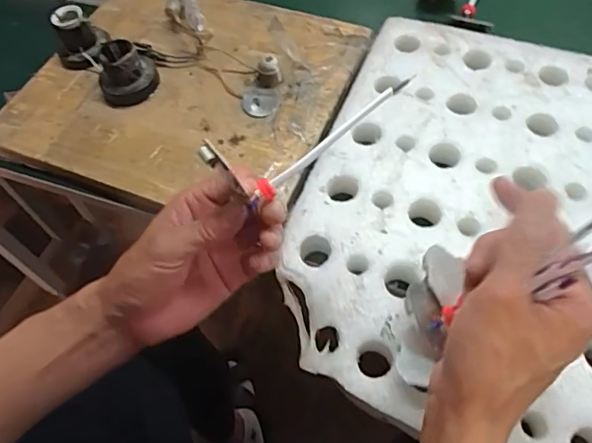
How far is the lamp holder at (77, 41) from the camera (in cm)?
56.4
